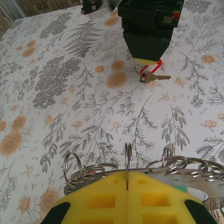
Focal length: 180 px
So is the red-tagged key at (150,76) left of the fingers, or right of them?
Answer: Right.
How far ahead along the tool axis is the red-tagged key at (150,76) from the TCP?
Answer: 9.9 inches.
